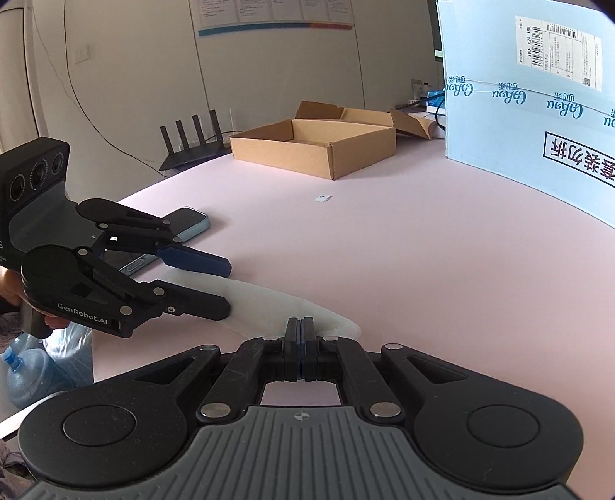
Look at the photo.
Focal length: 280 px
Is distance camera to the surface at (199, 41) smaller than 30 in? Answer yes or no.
no
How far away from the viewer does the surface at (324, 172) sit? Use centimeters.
38.7 cm
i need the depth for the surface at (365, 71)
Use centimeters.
189.9 cm
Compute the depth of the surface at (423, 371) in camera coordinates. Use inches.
3.0 in
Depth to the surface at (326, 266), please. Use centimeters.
23.0 cm
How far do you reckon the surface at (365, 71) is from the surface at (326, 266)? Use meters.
2.217 m
